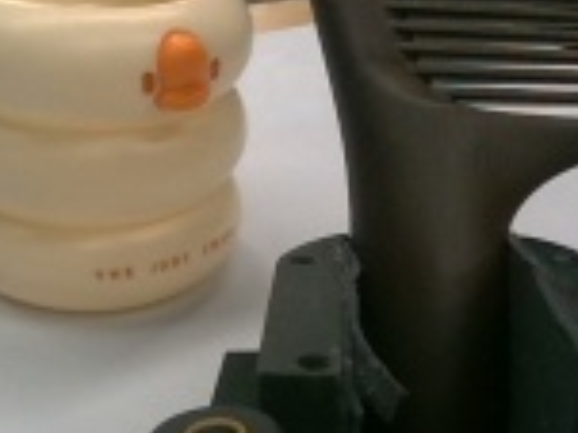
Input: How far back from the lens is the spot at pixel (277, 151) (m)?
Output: 0.396 meters
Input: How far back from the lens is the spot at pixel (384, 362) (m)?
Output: 0.087 meters
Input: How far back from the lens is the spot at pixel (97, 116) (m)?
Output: 0.238 meters
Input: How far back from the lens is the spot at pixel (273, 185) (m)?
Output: 0.368 meters
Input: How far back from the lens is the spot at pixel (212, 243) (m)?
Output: 0.282 meters
